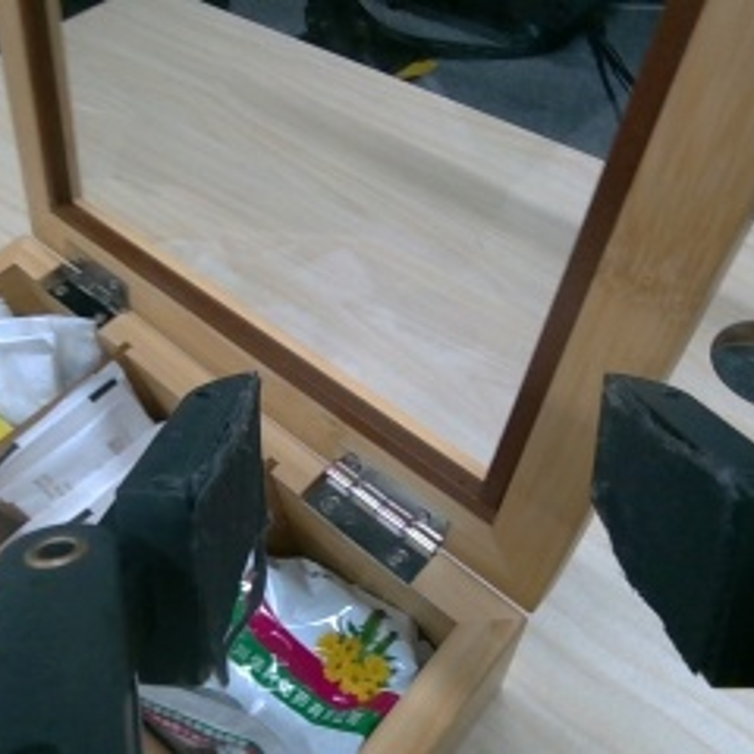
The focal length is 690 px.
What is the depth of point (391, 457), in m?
0.18
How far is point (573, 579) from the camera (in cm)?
24.5
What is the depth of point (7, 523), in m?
0.21
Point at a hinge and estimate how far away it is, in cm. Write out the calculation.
Position in the image: (387, 523)
Edge pixels: (324, 476), (429, 555)
Apparent size = √((429 − 324)² + (555 − 476)²) = 131 px
Actual size ≈ 3.7 cm
Depth = focal length × actual size / apparent size = 690 × 3.7 / 131 = 19.5 cm
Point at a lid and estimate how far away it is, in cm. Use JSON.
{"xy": [369, 227], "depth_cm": 36.5}
